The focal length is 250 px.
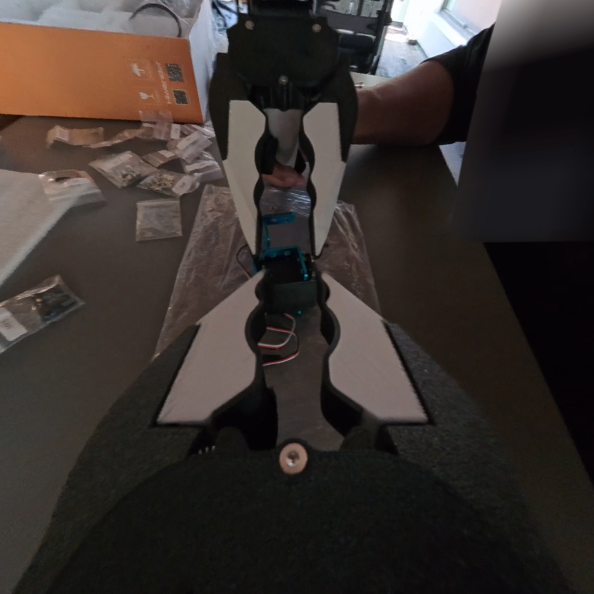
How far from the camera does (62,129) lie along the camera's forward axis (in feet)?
0.995

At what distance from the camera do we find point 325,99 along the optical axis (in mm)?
165

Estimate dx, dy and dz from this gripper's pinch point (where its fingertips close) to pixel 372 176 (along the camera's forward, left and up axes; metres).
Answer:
(0.179, -0.100, 0.146)

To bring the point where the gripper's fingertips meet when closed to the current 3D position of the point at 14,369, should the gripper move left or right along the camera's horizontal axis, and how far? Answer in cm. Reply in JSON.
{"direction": "left", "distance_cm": 18.4}

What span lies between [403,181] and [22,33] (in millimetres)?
453

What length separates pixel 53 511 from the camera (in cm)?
12.9

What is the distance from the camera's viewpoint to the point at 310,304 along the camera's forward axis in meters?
0.180

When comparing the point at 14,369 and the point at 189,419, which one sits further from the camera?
the point at 14,369

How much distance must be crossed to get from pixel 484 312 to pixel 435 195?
0.174 metres

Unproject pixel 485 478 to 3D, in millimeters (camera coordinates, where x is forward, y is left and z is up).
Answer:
(52, -39, -38)

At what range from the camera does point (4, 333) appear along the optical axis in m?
0.170

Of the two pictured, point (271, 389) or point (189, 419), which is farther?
point (271, 389)

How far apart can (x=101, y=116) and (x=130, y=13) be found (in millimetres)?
172

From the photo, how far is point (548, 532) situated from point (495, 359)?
0.105 meters

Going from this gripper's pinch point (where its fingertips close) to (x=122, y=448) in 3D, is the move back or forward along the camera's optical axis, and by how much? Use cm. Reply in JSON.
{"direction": "back", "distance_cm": 9.6}

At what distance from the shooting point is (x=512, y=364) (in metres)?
0.203

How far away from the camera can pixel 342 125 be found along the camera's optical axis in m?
0.165

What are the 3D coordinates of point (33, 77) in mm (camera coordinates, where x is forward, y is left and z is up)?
(291, 308, 256)

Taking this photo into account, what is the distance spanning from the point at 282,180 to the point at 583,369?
28.6cm

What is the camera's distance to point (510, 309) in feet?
0.768

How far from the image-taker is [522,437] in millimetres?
173

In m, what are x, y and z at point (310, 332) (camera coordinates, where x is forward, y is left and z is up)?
(0.199, -0.011, -0.028)

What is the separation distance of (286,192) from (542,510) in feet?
1.082

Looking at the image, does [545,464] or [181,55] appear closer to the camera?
[545,464]

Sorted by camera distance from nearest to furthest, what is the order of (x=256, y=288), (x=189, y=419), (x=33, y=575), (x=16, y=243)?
(x=33, y=575), (x=189, y=419), (x=256, y=288), (x=16, y=243)

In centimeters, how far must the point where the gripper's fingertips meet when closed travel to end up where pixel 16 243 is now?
24.5

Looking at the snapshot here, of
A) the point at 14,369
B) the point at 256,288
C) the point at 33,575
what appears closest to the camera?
the point at 33,575
